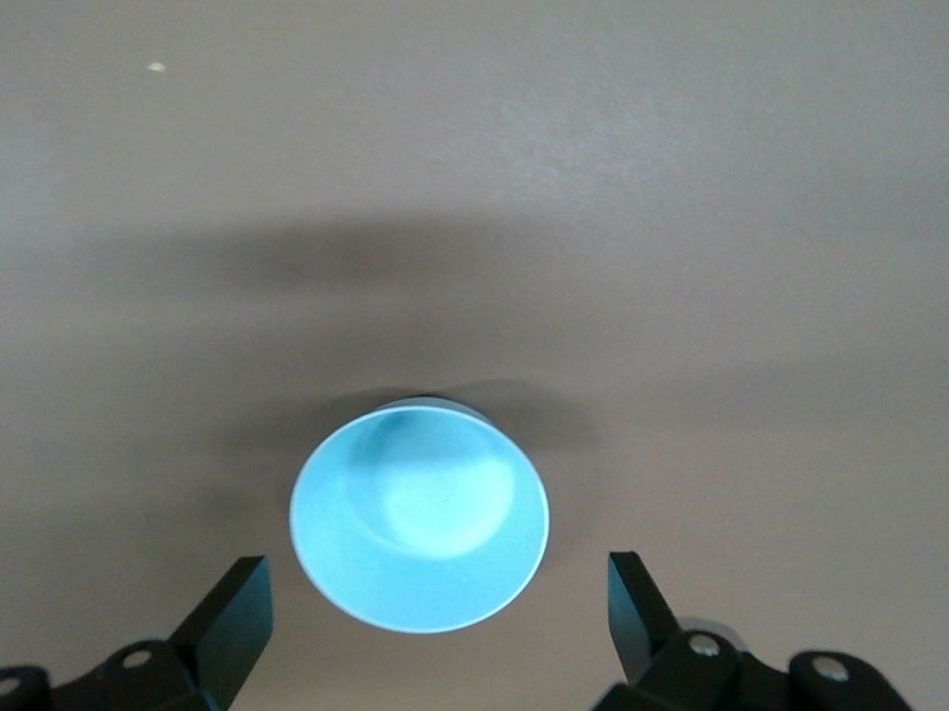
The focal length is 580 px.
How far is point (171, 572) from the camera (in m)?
0.319
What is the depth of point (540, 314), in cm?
28.2
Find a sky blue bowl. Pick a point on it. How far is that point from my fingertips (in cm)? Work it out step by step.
Where the fingertips would meet: pixel (440, 566), depth ≈ 16.4 cm
Sky blue bowl: pixel (420, 517), depth ≈ 31.0 cm
Forward = object depth − fingertip depth = 31.0 − 16.4 = 14.6 cm
Right of the fingertips ≈ -2.1 cm
Down from the fingertips ≈ 2.7 cm
Total distance = √(forward² + right² + down²) = √(14.6² + (-2.1)² + 2.7²) = 15.0 cm
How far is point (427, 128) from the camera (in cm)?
25.7
